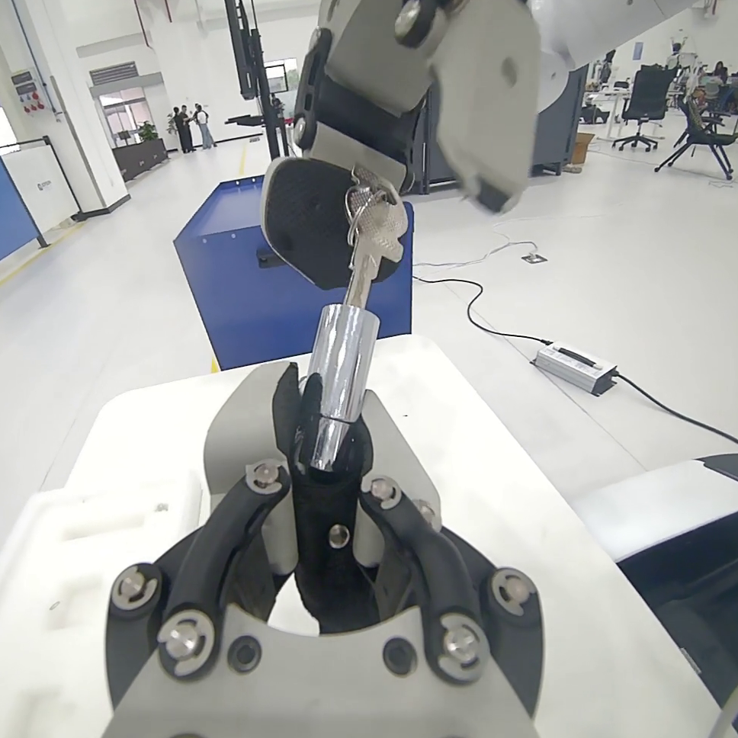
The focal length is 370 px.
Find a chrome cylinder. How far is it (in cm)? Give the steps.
Pixel: (348, 332)
Edges: (318, 469), (352, 306)
Size in pixels = sqrt((352 - 318)^2 + (469 - 306)^2) = 167 px
Real size: about 5.1 cm
Depth = focal length * real size / size in pixels = 370 * 5.1 / 167 = 11.3 cm
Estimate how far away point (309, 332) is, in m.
0.712
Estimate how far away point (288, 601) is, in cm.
33.9
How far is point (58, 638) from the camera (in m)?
0.305
